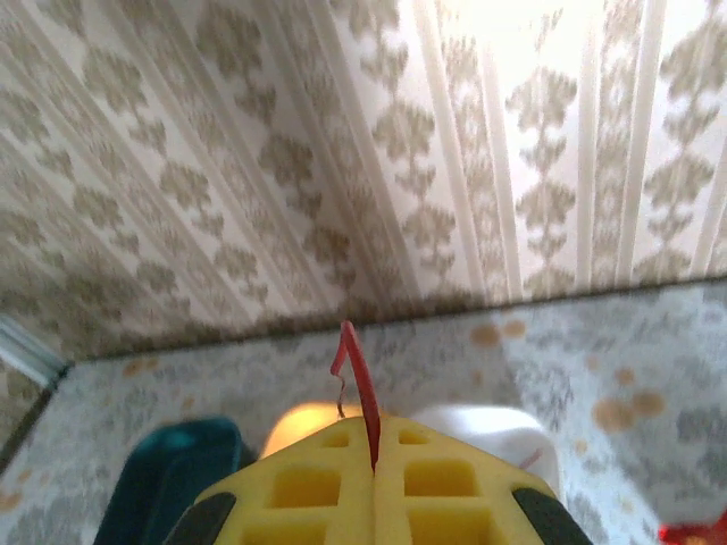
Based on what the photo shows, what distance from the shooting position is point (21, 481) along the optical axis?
67.7 cm

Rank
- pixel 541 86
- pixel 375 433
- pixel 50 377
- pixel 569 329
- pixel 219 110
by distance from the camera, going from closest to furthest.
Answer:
pixel 375 433 < pixel 541 86 < pixel 219 110 < pixel 569 329 < pixel 50 377

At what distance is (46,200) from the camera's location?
0.590m

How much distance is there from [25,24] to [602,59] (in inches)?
22.00

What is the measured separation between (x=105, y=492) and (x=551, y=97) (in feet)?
2.486

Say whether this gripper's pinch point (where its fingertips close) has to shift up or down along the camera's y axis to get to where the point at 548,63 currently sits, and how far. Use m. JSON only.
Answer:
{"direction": "up", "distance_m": 0.234}

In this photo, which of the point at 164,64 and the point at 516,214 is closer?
the point at 164,64

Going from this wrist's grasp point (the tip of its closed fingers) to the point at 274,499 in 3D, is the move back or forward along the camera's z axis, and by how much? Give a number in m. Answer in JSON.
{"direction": "back", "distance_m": 0.025}

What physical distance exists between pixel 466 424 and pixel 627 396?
0.188 m

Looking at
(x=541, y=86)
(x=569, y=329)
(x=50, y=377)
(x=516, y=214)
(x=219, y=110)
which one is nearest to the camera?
(x=541, y=86)

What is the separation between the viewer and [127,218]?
0.601 metres

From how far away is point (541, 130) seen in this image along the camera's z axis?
0.464 metres

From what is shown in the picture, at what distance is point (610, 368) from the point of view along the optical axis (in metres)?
0.528

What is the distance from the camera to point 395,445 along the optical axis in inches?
3.05

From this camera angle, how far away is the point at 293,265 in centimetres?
63.4

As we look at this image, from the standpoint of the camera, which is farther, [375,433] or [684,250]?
[684,250]

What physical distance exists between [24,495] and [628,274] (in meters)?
0.929

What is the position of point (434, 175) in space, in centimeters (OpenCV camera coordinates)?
(7.8, -11.2, 51.3)

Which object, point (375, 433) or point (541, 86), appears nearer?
point (375, 433)

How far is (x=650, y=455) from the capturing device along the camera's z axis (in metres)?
0.451

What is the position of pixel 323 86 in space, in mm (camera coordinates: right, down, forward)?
(-45, -190, 452)

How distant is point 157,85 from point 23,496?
637mm

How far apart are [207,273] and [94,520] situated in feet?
1.198

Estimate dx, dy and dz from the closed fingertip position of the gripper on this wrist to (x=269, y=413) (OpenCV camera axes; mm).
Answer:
(-139, 166, 537)

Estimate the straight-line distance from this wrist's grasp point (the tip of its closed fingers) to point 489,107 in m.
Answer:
0.430

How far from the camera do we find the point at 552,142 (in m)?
0.472

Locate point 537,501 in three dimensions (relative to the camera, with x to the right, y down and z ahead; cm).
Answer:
(2.4, 3.2, 6.1)
